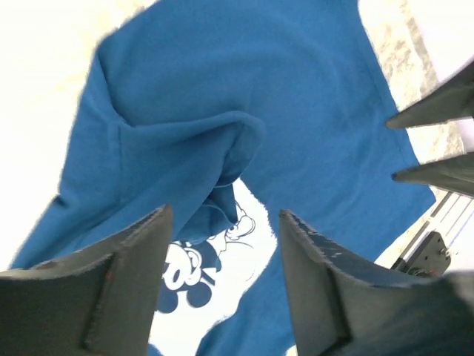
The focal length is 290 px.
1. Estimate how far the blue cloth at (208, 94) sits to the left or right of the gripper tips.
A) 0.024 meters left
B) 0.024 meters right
A
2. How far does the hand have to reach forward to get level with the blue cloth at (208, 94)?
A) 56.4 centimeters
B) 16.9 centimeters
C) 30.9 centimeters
B
